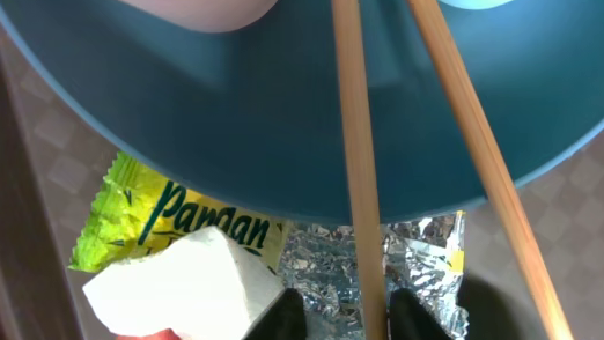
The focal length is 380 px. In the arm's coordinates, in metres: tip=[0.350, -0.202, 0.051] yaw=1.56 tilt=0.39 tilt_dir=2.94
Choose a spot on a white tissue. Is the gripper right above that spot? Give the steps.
White tissue: at (199, 289)
Where the gripper would land: (335, 283)
Offset right in the picture ≈ -0.042 m
Offset up in the picture ≈ -0.005 m
Picture right, in the arm's axes = (cos(yaw), sin(yaw)) = (cos(1.56), sin(1.56)) = (0.011, 1.000)
Picture up, in the arm's axes = (-sin(yaw), cos(yaw)) = (-1.000, 0.011)
Move = offset right · picture right + offset up · picture up = -0.042 · (0.011, 1.000) + (-0.005) · (-1.000, 0.011) = (0.005, -0.042) m
Target = tip + move = (0.350, -0.202) + (0.005, -0.042) = (0.355, -0.244) m
Distance to move = √(0.005² + (-0.042)²) = 0.042 m
Lined up (within 0.02 m)? 0.042 ≥ 0.02, so no
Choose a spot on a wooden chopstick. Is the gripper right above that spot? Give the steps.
Wooden chopstick: at (470, 116)
Where the gripper would land: (335, 283)
Offset right in the picture ≈ 0.031 m
Offset up in the picture ≈ 0.048 m
Picture right, in the arm's axes = (cos(yaw), sin(yaw)) = (cos(1.56), sin(1.56)) = (0.011, 1.000)
Picture up, in the arm's axes = (-sin(yaw), cos(yaw)) = (-1.000, 0.011)
Move = offset right · picture right + offset up · picture up = 0.031 · (0.011, 1.000) + 0.048 · (-1.000, 0.011) = (-0.048, 0.032) m
Target = tip + move = (0.350, -0.202) + (-0.048, 0.032) = (0.302, -0.170) m
Distance to move = √((-0.048)² + 0.032²) = 0.058 m
Lined up (within 0.02 m)? 0.058 ≥ 0.02, so no
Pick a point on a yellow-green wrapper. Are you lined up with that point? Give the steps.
Yellow-green wrapper: at (148, 211)
Where the gripper would land: (335, 283)
Offset right in the picture ≈ -0.063 m
Offset up in the picture ≈ 0.017 m
Picture right, in the arm's axes = (cos(yaw), sin(yaw)) = (cos(1.56), sin(1.56)) = (0.011, 1.000)
Picture up, in the arm's axes = (-sin(yaw), cos(yaw)) = (-1.000, 0.011)
Move = offset right · picture right + offset up · picture up = -0.063 · (0.011, 1.000) + 0.017 · (-1.000, 0.011) = (-0.018, -0.063) m
Target = tip + move = (0.350, -0.202) + (-0.018, -0.063) = (0.332, -0.265) m
Distance to move = √((-0.018)² + (-0.063)²) = 0.066 m
Lined up (within 0.02 m)? 0.066 ≥ 0.02, so no
